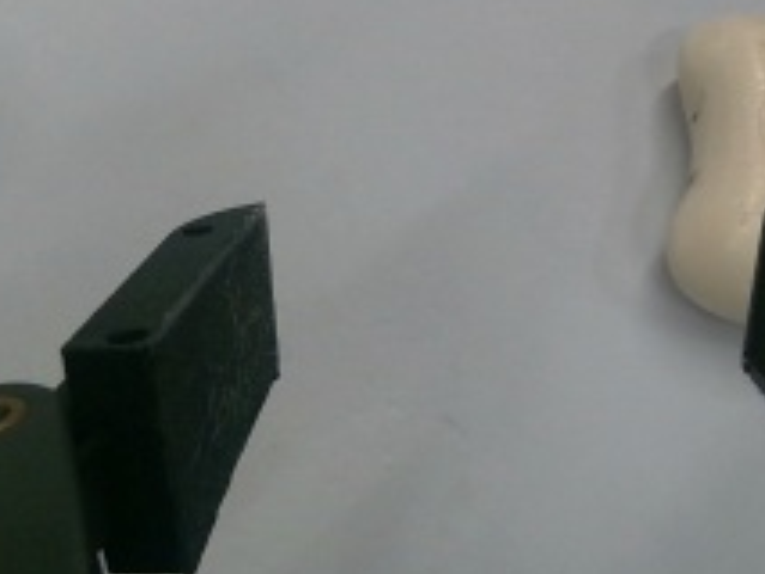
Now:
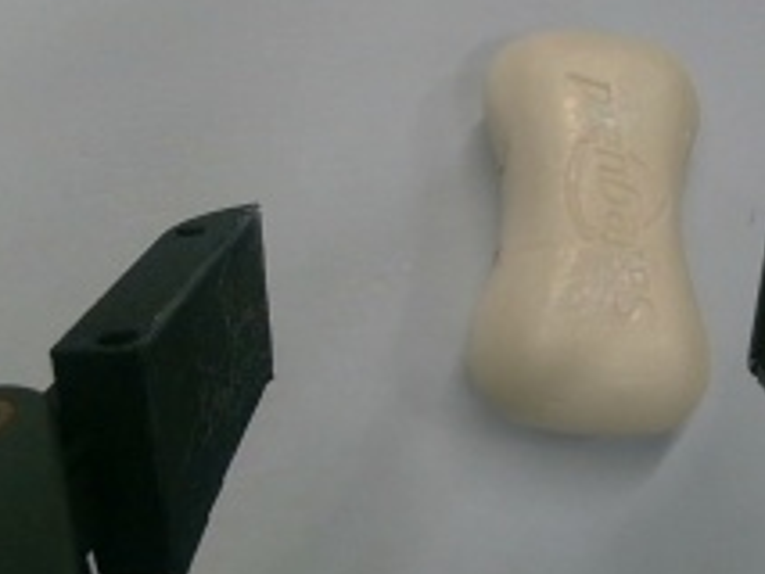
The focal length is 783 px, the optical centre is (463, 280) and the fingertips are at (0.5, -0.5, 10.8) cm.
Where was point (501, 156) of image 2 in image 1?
[693, 105]
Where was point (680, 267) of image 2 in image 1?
out of view
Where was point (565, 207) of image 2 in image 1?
[759, 138]
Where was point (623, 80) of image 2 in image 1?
out of view
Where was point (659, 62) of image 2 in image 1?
out of view
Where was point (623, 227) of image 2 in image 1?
out of view
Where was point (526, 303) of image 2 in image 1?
[727, 205]
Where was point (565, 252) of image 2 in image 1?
[760, 171]
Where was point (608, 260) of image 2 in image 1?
out of view
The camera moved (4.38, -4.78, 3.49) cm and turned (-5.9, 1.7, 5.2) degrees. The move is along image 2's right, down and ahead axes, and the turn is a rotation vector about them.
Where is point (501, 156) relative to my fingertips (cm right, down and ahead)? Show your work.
Match in image 1: (693, 105)
Lens distortion: small
Corrected for the turn = (693, 105) rotated by (5.9, -1.7, -5.2) degrees = (654, 0)
Parallax in y = 0 - 156 = -156 px
Pixels from centre = 0 - 280 = -280 px
Depth = (focal length · move down - pixels from centre · move ahead) / parallax = (783 · (-4.78) - (-280) · 3.49) / (-156) = (-3742.74 - (-977.2)) / (-156) = -2765.54 / (-156) = 17.7 cm
Right of the camera = (x - centre x) · depth / focal length = (501 - 463) · 17.7 / 783 = 0.9 cm
Down from the camera = (y - centre y) · depth / focal length = (156 - 280) · 17.7 / 783 = -2.8 cm
From the fingertips = (right, down, depth) - fingertips = (0.9, -2.8, 17.7) - (0.5, -0.5, 10.8) = (0.4, -2.3, 6.9) cm
Between the fingers? no
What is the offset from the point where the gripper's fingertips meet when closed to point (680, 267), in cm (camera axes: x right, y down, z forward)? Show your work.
Match in image 1: out of view, so can't triangulate
Depth by eye ≈ 16.1 cm
Right of the camera = (x - centre x) · depth / focal length = (680 - 463) · 16.1 / 783 = 4.5 cm
Down from the camera = (y - centre y) · depth / focal length = (267 - 280) · 16.1 / 783 = -0.3 cm
From the fingertips = (right, down, depth) - fingertips = (4.5, -0.3, 16.1) - (0.5, -0.5, 10.8) = (4.0, 0.2, 5.3) cm
Between the fingers? no
